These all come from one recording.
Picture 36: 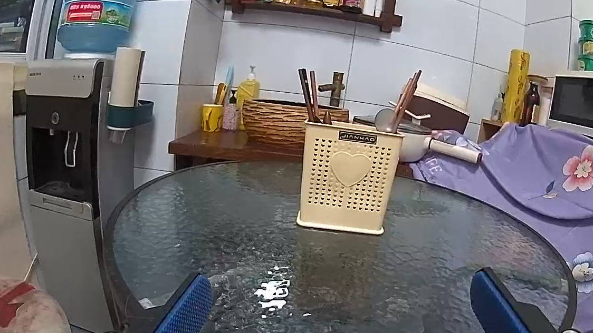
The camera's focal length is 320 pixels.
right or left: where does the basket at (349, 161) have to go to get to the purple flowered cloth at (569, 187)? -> right
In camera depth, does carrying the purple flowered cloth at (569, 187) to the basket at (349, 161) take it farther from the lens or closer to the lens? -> closer
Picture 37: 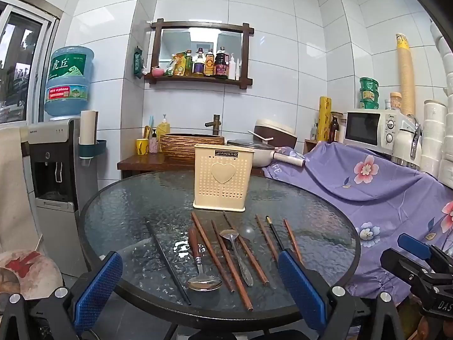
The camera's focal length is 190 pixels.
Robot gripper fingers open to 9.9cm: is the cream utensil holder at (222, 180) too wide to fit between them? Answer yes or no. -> yes
